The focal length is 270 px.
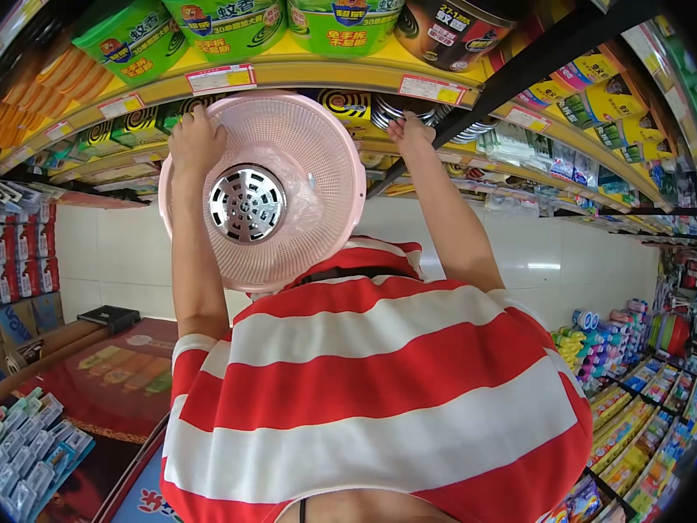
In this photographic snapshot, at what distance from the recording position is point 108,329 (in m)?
0.96

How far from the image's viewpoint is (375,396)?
17.3 centimetres

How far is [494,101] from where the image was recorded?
293mm

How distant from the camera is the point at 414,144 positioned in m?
0.38

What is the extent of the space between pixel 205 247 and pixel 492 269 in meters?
0.37

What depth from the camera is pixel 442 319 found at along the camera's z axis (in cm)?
21.5

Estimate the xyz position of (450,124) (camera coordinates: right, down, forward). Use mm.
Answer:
(182, -238, 400)

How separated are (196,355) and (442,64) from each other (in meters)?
0.46

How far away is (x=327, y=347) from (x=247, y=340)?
77 mm

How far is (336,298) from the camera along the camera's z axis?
0.937ft

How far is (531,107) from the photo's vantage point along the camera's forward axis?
0.29 metres

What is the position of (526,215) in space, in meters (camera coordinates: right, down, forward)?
(0.974, -0.249, 1.215)

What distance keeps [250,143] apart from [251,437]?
45.0 centimetres

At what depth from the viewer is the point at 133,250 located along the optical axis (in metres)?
1.31

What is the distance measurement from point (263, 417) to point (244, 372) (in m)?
0.05

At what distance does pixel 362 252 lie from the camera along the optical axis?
395mm

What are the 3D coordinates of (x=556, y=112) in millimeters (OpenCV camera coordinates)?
(366, -256, 302)

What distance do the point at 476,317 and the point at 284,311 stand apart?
186 mm

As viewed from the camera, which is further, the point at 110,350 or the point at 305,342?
the point at 110,350
